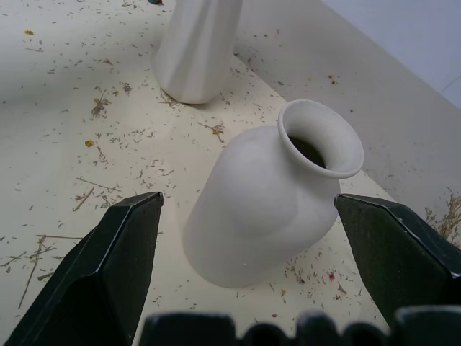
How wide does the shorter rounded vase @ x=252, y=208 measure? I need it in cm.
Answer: I'd put it at 7.1 centimeters.
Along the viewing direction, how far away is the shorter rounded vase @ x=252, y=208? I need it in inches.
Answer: 5.4 inches from the camera.
